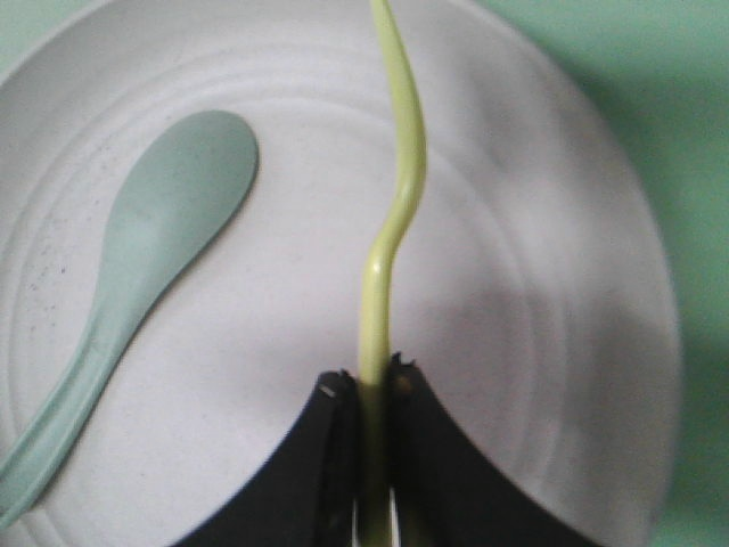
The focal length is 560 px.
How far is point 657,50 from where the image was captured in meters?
0.163

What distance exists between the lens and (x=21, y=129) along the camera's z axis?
177 mm

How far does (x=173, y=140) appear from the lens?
0.564 feet

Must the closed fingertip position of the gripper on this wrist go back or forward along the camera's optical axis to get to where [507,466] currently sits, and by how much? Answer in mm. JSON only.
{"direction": "forward", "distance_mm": 47}

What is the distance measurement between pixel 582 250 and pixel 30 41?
0.642 feet

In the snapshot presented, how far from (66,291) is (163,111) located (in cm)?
6.8

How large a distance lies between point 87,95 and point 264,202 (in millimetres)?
66

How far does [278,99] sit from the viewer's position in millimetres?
177

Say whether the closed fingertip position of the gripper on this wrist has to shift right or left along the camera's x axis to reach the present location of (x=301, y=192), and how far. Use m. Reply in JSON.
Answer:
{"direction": "left", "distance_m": 0.022}

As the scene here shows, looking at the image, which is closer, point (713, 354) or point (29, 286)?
point (713, 354)

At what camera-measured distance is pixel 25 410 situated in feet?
0.605

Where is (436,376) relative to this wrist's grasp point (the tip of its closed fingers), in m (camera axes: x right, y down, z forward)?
(0.020, 0.003, 0.053)

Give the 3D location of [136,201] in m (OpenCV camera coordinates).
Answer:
(-0.069, -0.018, 0.173)

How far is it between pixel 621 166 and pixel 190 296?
13.5cm

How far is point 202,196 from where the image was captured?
171 mm

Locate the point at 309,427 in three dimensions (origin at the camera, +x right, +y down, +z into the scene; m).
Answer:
(-0.008, 0.027, 0.090)

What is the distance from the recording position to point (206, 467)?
0.590 ft

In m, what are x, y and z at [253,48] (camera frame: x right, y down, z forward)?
(-0.033, -0.065, 0.174)

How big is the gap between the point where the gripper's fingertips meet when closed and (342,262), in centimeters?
6.7

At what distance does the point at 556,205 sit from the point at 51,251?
163 mm

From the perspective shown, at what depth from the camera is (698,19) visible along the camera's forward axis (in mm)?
162

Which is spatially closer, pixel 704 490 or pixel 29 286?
pixel 704 490

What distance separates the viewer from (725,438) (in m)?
0.156

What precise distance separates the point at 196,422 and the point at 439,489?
0.418ft
